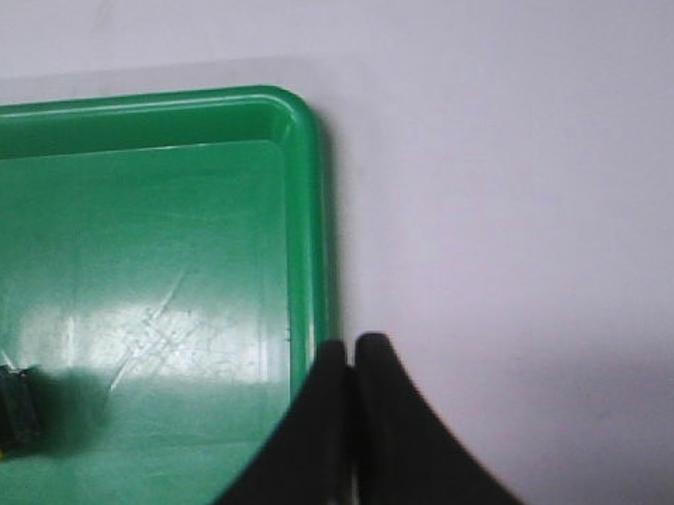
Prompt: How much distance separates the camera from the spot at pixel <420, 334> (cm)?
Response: 33.1 cm

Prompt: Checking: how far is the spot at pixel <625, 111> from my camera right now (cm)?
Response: 34.1 cm

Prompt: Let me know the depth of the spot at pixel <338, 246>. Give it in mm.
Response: 342 mm

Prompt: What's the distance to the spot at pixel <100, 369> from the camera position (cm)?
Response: 34.1 cm

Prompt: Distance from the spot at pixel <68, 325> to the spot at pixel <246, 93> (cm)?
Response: 14.3 cm

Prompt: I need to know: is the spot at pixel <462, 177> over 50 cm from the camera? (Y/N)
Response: N

